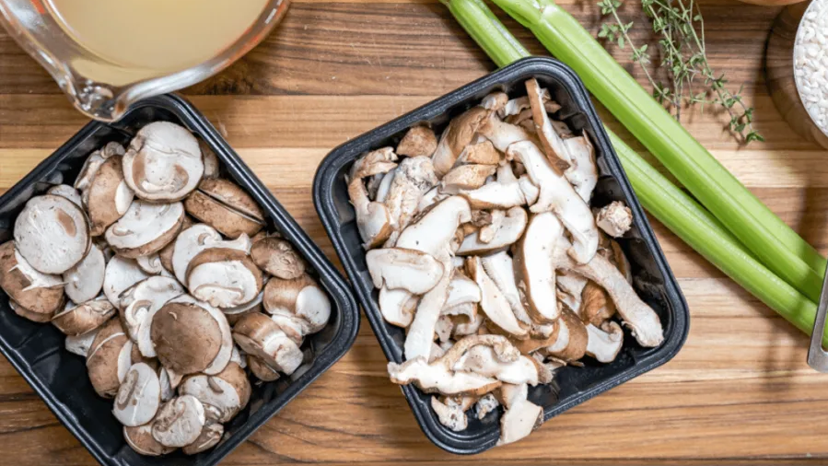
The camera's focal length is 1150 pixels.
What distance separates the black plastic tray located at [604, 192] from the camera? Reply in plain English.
505 millimetres, roughly.
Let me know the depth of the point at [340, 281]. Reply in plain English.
About 479 millimetres.
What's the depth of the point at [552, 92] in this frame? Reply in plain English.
Approximately 498 millimetres.
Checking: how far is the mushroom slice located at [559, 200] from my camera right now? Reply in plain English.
Roughly 490 millimetres.
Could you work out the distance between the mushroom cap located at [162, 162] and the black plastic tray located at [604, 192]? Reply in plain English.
The distance is about 190 millimetres.
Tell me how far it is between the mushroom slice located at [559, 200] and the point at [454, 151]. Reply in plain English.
I'd say 50 millimetres.
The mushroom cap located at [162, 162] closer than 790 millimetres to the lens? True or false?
True.
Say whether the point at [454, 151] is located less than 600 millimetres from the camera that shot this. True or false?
True.
